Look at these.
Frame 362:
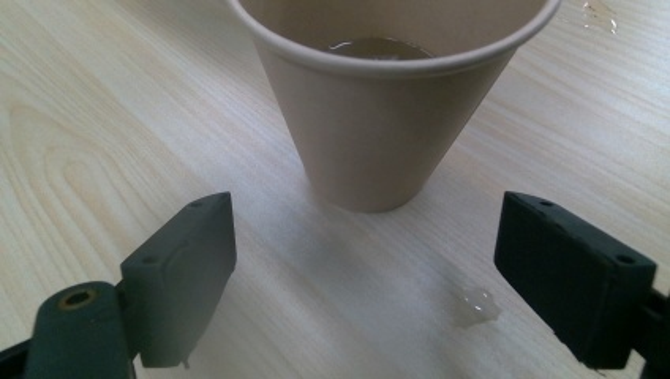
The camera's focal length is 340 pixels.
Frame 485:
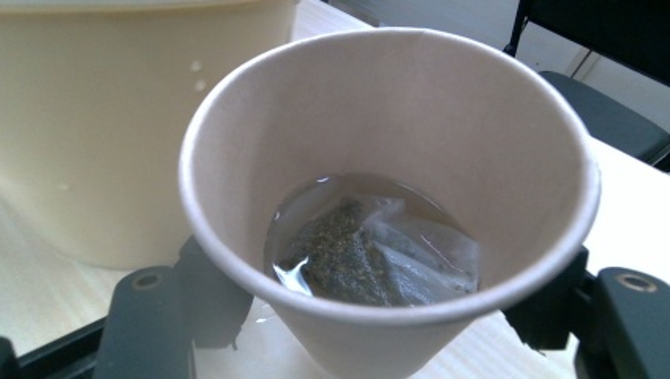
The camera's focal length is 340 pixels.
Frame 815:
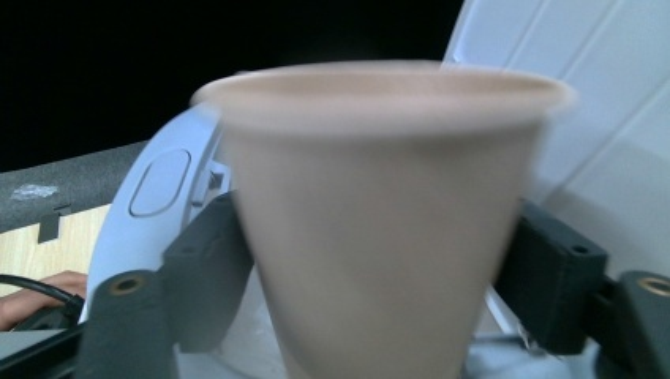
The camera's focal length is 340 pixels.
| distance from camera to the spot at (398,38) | 116.0 centimeters |
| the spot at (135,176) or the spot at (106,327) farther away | The spot at (135,176) |
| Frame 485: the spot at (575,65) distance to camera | 125.1 centimeters |
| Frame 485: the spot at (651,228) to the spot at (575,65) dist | 128.0 centimeters |
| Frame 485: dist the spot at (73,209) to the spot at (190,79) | 7.3 centimeters |
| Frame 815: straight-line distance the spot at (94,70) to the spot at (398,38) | 101.7 centimeters |
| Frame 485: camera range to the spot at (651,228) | 25.8 centimeters |
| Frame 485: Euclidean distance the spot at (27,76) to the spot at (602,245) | 31.3 centimeters |
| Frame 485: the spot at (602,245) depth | 23.7 centimeters |
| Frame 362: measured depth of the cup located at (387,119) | 7.6 centimeters |
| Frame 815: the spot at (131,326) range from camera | 5.4 centimeters |
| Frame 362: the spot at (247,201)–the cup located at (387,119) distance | 8.3 centimeters |
